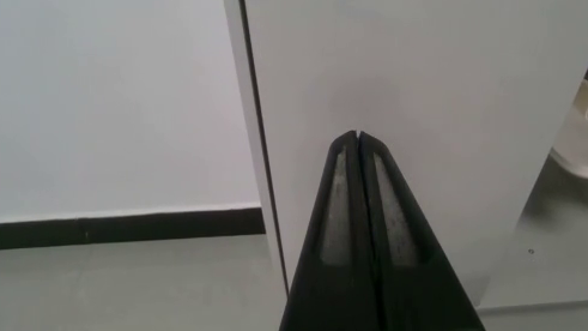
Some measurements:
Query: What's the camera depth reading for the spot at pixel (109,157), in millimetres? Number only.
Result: 685
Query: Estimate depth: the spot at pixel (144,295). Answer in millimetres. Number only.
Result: 731
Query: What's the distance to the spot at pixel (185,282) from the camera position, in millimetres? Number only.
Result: 741
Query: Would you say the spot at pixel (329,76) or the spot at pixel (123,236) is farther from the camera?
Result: spot at pixel (123,236)
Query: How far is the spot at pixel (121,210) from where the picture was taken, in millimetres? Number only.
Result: 761
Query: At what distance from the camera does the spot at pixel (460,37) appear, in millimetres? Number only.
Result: 259
